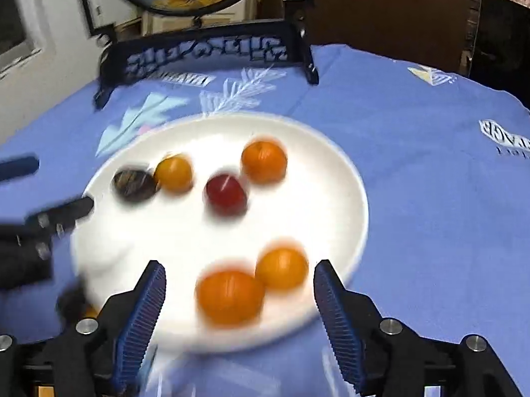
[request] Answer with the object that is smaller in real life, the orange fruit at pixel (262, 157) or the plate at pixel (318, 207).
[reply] orange fruit
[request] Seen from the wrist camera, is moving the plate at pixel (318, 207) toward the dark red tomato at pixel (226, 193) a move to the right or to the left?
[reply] left
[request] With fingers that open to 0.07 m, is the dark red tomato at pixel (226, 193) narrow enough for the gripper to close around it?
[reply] yes
